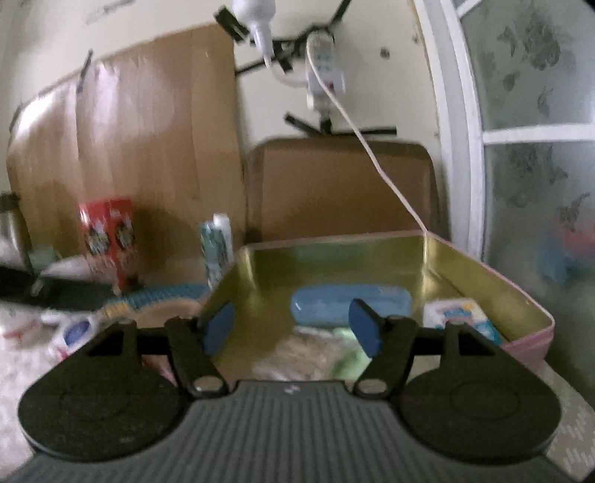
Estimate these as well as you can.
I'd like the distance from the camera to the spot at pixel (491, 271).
Approx. 23.8 centimeters
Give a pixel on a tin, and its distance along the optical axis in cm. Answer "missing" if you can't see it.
(483, 275), 25.3 centimeters
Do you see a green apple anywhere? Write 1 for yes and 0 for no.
0
